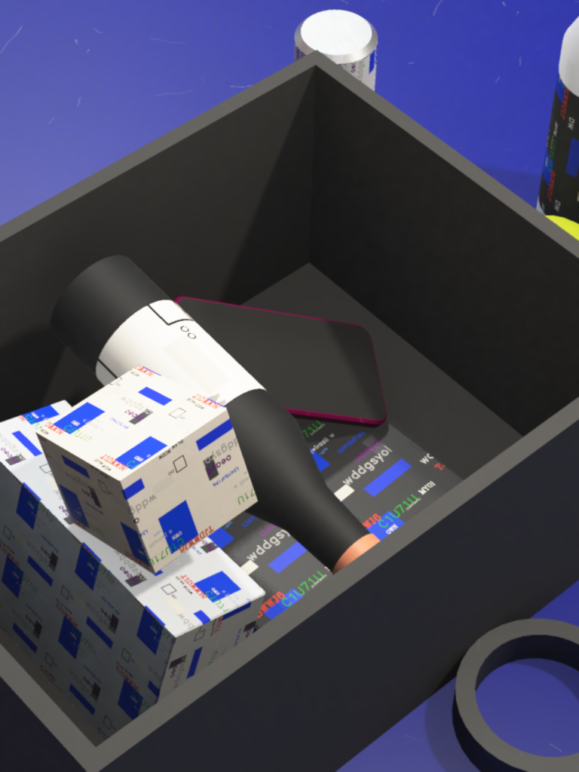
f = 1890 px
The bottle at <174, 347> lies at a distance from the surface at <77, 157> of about 34.9 centimeters.
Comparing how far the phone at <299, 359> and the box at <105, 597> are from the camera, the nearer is the box.
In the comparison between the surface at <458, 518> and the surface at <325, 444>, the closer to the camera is the surface at <458, 518>.
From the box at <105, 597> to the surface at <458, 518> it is 18.4 centimeters.
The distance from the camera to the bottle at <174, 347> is 101.1 centimeters.
